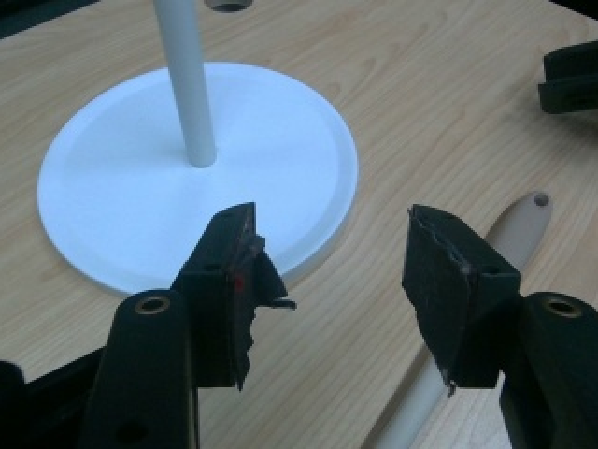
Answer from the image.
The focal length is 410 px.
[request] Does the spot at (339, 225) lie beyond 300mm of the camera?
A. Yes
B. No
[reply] B
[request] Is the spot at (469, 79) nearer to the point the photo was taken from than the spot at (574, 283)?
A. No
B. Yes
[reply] A
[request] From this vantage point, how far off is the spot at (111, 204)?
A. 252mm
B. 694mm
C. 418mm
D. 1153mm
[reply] A
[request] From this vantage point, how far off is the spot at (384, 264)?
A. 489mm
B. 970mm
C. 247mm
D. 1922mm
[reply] C
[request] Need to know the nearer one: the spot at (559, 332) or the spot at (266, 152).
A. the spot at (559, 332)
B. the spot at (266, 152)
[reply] A
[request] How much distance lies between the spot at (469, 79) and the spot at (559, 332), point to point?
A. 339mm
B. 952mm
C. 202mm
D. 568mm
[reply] A
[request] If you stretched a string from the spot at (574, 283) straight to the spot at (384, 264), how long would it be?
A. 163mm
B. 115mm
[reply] B
